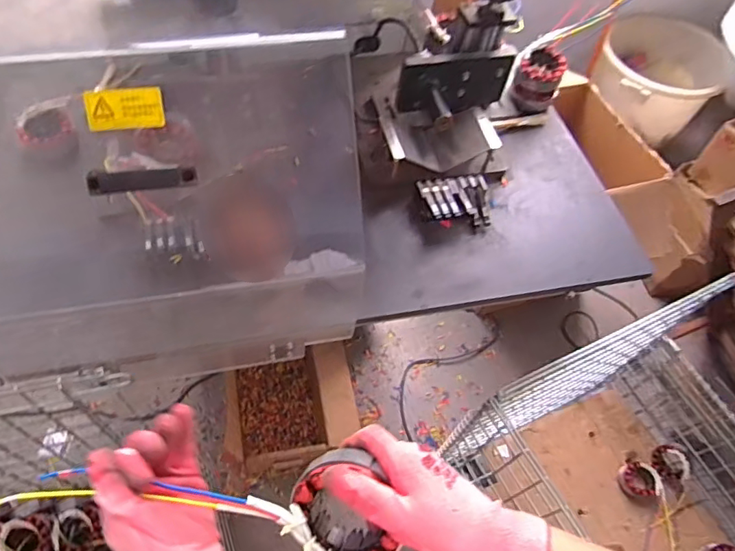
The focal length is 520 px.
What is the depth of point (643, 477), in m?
1.247
